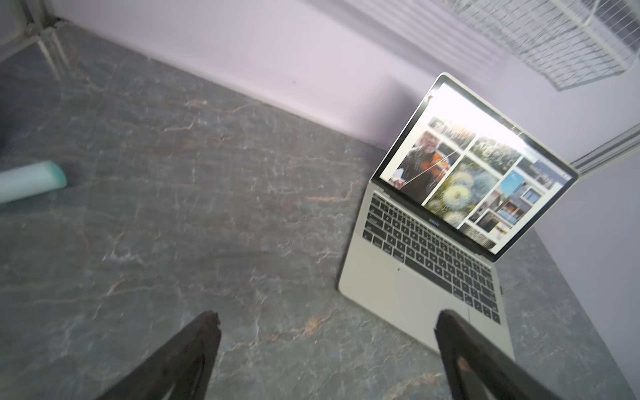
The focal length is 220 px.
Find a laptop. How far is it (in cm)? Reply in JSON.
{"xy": [465, 182], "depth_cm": 41.3}
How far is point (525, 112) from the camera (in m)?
0.521
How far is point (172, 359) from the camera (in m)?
0.073
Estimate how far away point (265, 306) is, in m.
0.250
